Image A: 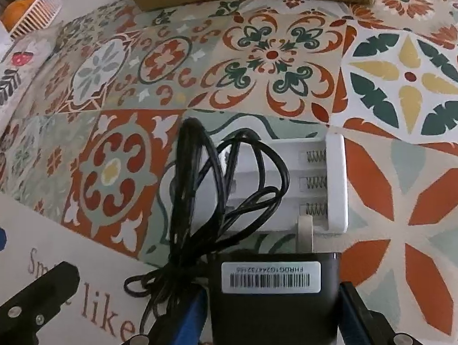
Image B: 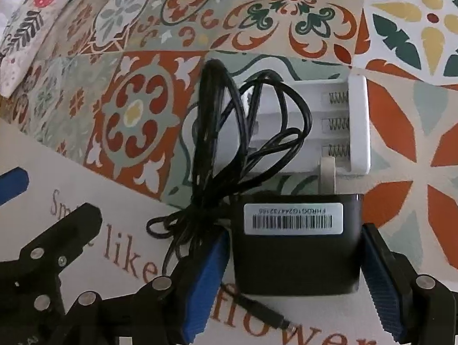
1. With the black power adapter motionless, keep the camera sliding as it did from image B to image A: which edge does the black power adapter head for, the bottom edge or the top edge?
the bottom edge
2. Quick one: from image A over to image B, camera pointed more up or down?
down
